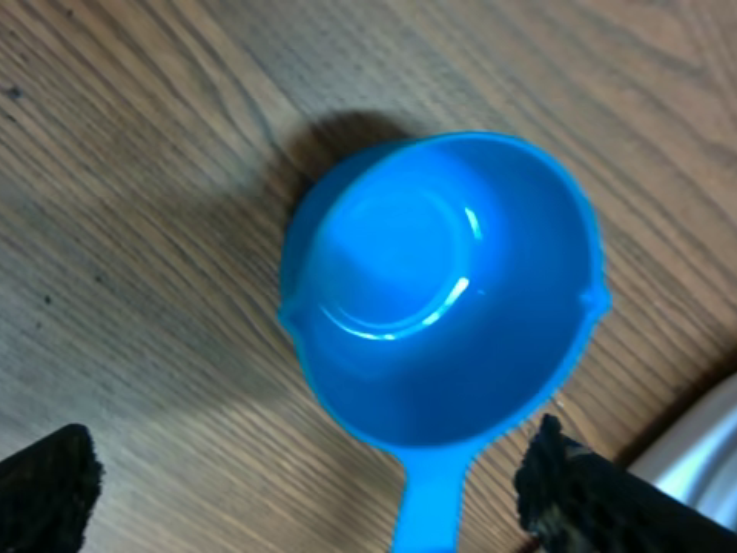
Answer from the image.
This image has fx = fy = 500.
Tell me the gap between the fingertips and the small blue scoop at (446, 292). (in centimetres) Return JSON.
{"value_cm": 9.6}
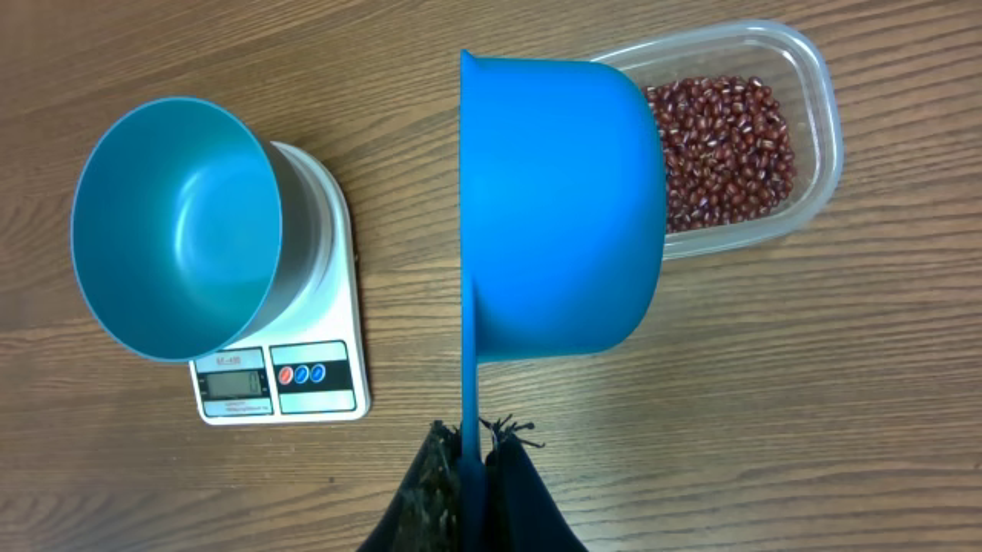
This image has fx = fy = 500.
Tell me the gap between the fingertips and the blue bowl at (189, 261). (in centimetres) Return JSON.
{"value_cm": 37.2}
